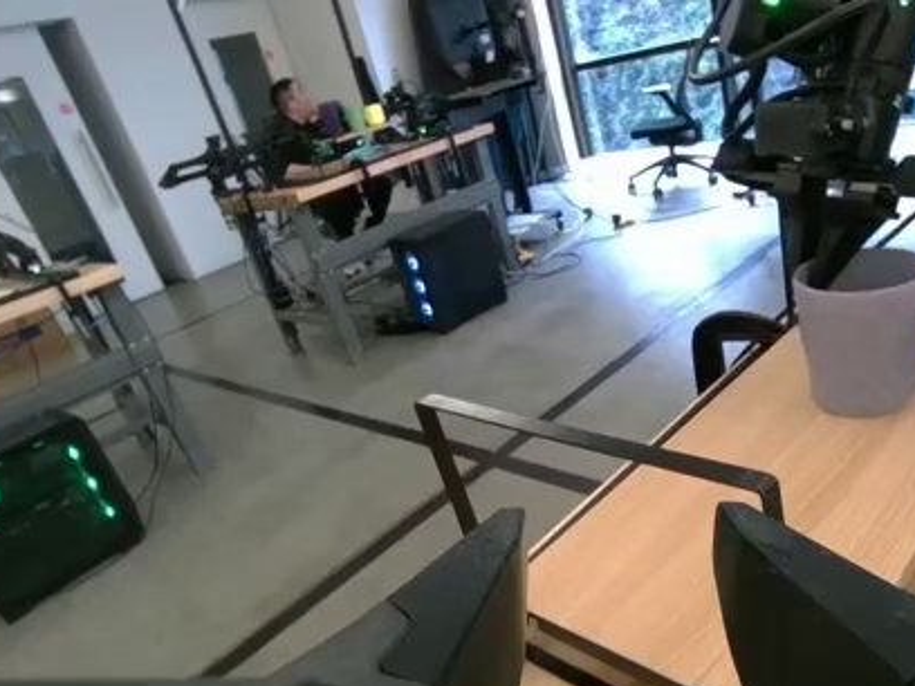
Q1. After spinning the image a full circle, would the pale lavender mug lie left or right of centre?
A1. right

Q2. To drop the pale lavender mug out of the shot soonest, which way should the camera pan, right or left?
A2. left

